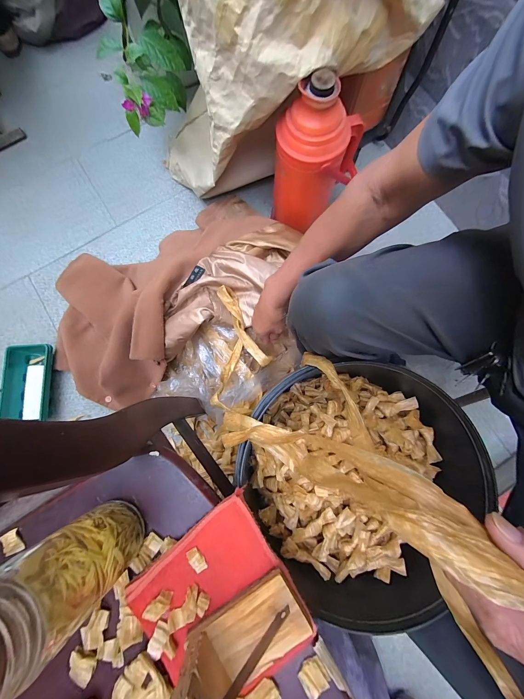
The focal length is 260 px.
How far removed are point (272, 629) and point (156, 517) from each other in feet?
0.515

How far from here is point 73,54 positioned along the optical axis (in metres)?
1.001

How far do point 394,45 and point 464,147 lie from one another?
1.722 ft

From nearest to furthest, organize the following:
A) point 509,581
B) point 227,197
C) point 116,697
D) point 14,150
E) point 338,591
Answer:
point 509,581 < point 116,697 < point 338,591 < point 227,197 < point 14,150

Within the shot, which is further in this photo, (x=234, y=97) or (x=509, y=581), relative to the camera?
(x=234, y=97)

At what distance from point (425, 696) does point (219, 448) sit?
0.748 meters

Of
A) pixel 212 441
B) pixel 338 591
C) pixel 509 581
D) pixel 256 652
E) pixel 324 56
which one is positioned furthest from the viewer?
pixel 212 441

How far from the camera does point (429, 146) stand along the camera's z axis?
257 millimetres

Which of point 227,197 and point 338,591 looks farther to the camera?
point 227,197

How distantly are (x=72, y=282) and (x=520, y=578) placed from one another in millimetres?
1009

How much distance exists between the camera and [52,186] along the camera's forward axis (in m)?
0.882

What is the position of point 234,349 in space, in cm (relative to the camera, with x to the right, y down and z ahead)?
(-6.3, 0.1, 61.2)

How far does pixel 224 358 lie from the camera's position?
0.611m

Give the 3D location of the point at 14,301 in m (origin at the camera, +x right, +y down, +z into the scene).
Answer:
(-0.752, -0.145, 0.803)

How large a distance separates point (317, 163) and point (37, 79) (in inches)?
46.85

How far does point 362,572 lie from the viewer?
1.263ft

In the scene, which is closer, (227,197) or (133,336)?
(133,336)

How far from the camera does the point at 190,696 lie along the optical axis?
20.0 centimetres

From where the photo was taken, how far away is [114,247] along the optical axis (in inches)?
32.82

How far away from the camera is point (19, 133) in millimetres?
915

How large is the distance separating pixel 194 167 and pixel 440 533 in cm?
95.0

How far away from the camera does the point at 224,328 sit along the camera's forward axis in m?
0.623

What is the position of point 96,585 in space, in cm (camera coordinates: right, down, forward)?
(-14.0, 19.9, 22.3)
